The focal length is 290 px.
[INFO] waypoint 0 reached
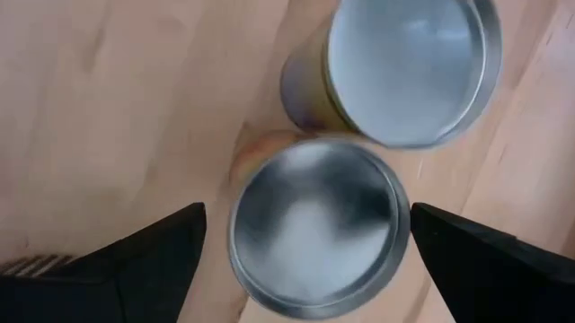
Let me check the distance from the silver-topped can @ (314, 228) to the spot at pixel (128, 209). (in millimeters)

Just about 138mm.

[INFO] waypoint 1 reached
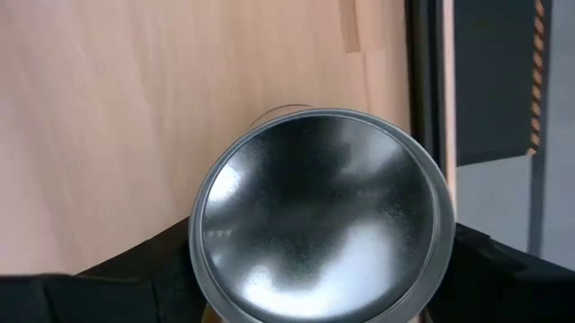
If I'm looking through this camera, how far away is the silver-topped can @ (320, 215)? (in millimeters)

Roughly 81mm from the viewpoint.

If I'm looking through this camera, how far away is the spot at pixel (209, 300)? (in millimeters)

About 81mm from the camera.

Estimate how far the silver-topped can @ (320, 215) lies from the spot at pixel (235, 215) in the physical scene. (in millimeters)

Looks like 23mm.

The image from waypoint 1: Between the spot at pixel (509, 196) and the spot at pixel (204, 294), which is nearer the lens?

The spot at pixel (204, 294) is the nearer one.

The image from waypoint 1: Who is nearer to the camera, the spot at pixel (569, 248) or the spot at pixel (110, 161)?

The spot at pixel (110, 161), it seems.

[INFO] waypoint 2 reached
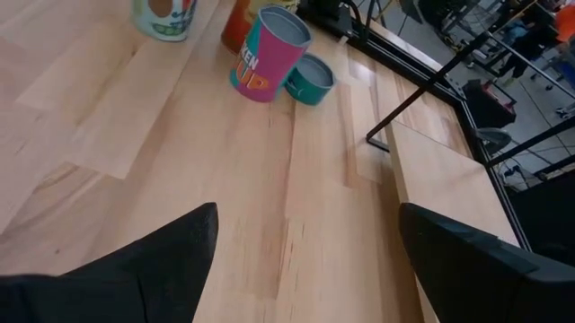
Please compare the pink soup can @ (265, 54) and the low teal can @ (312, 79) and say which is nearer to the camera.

The nearer one is the pink soup can.

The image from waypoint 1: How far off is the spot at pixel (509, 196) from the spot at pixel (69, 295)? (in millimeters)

My estimate is 1470mm.

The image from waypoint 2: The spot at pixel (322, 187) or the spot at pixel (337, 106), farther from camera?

The spot at pixel (337, 106) is further.

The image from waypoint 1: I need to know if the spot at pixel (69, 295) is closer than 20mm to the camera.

no

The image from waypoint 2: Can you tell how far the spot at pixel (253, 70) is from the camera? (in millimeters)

315mm, roughly.

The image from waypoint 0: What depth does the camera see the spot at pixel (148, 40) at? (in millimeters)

Estimated at 173mm.

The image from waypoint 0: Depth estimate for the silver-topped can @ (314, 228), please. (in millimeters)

Somewhere near 107mm.

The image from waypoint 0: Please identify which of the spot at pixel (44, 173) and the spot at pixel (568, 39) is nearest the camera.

Closer: the spot at pixel (44, 173)

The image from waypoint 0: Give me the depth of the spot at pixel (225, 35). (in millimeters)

The spot at pixel (225, 35) sits about 180mm away.

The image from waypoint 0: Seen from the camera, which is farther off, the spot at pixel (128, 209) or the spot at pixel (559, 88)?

It would be the spot at pixel (559, 88).

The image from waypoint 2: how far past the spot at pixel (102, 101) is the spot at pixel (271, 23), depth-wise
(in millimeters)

50mm, approximately.

